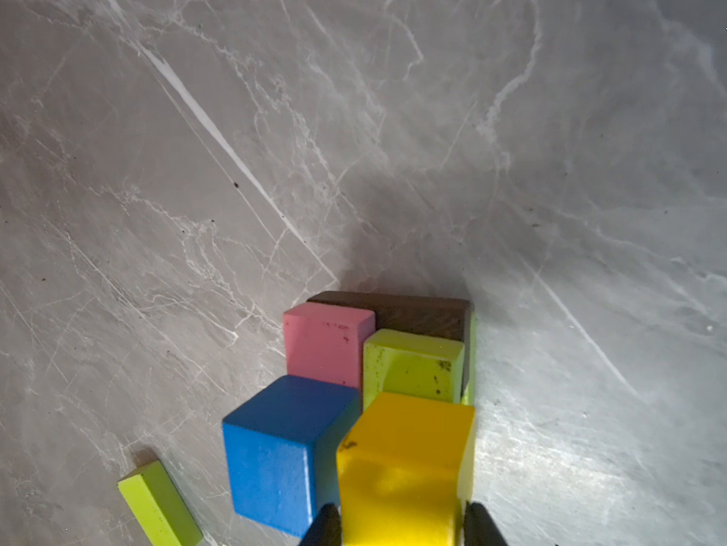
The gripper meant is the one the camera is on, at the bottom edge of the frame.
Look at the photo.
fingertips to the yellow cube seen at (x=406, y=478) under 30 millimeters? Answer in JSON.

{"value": true}

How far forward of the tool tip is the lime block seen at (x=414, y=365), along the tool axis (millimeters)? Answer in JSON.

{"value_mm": 31}

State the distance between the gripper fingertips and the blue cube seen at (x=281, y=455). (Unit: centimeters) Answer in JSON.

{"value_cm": 3}

